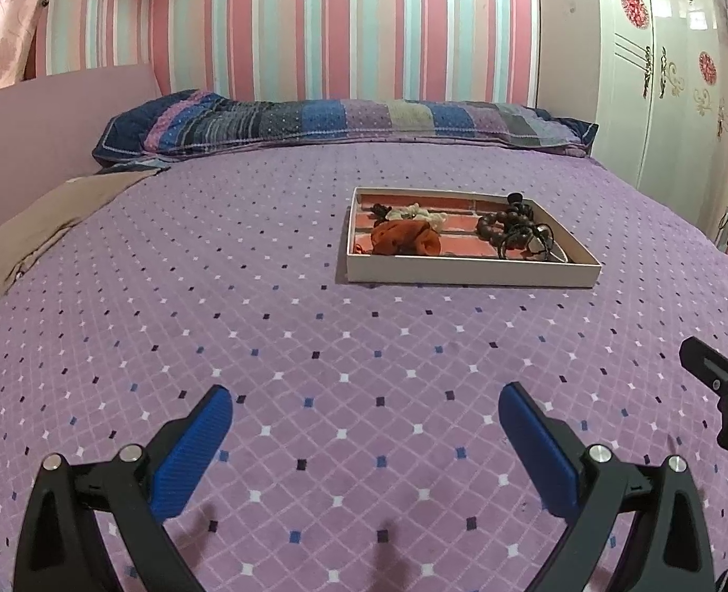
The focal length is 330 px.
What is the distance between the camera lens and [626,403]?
0.207 m

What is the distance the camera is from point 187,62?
51.38 inches

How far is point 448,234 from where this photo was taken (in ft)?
1.535

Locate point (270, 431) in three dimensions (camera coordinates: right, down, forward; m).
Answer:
(-0.066, 0.096, 0.209)

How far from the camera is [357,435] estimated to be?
210mm

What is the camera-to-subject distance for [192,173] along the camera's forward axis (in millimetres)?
819

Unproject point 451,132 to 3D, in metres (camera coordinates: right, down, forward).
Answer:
(0.330, -0.617, 1.089)

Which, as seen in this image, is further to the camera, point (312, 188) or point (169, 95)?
point (169, 95)

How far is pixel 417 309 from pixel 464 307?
5.0cm

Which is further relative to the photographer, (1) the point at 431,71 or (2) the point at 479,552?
(1) the point at 431,71

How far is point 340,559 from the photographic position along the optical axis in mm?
141

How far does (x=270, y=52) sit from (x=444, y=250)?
1682 millimetres

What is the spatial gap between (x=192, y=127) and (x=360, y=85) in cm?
93.2

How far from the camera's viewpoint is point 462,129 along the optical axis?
3.580ft

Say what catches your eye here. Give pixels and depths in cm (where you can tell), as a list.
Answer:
- tan folded cloth (46, 222)
- cream scrunchie (416, 214)
- long patchwork pillow (342, 119): 106.1 cm
- orange scrunchie (405, 238): 33.6 cm
- shallow white tray (469, 273): 35.1 cm
- dark wooden bead bracelet (500, 225)

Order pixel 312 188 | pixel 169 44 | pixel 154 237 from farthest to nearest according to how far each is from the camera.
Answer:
1. pixel 169 44
2. pixel 312 188
3. pixel 154 237

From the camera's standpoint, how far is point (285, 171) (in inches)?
30.93

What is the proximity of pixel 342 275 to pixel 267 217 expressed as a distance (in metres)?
0.231
